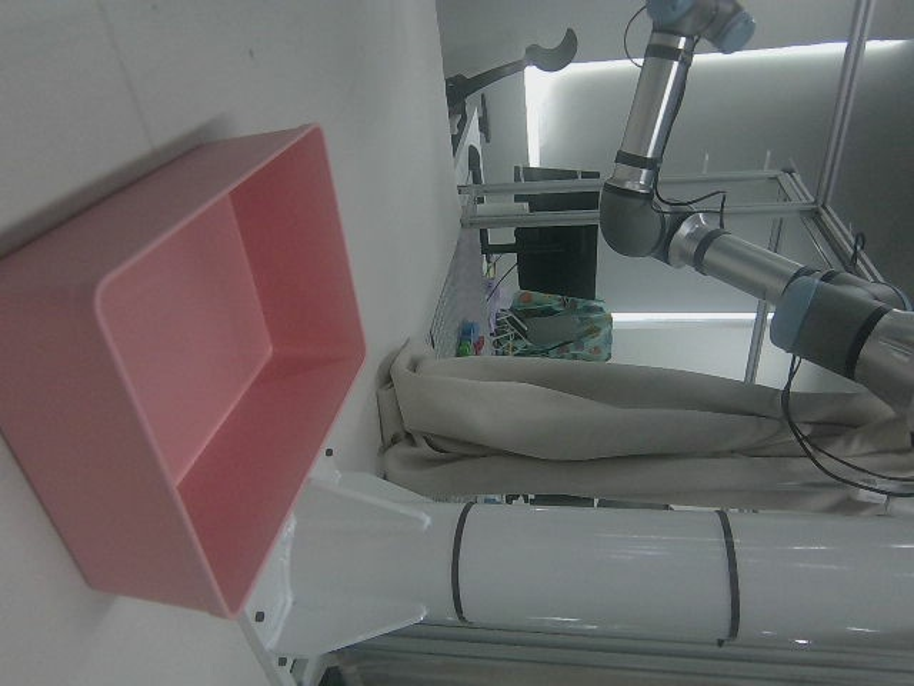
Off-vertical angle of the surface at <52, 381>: 5 degrees
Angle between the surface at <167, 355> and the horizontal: 1 degree
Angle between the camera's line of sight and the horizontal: 10 degrees
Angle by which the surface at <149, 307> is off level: 0 degrees
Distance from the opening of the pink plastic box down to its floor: 99 millimetres
